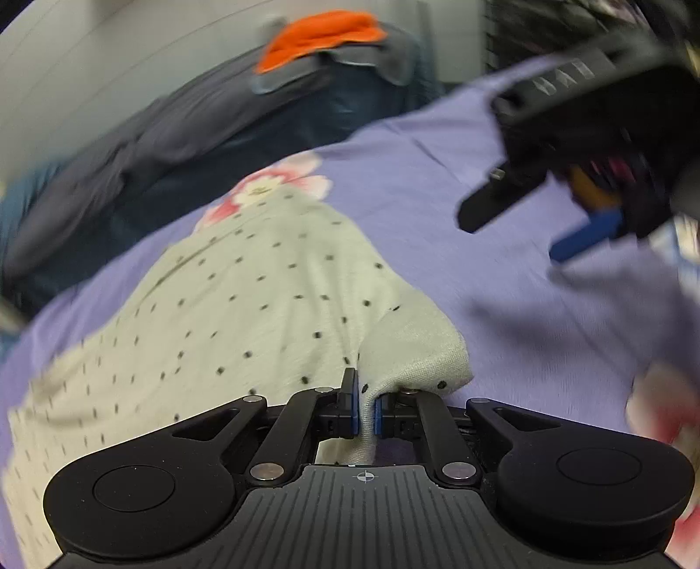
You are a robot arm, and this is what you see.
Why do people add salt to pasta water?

It seasons the pasta as it cooks.

Please compute the straight-line distance between the orange cloth near [324, 35] and the purple flowered sheet near [415, 187]. Measure in mm.

520

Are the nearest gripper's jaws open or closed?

They are closed on a piece of fabric.

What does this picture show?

A black gripper pinches a pale dotted cloth above a purple flowered sheet, with another dark gripper at the upper right and more fabric behind.

Kindly provide the distance between the spot at pixel [163, 306] and the spot at pixel [328, 244]. Measure in mm.

151

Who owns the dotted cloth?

Can't tell from the photo.

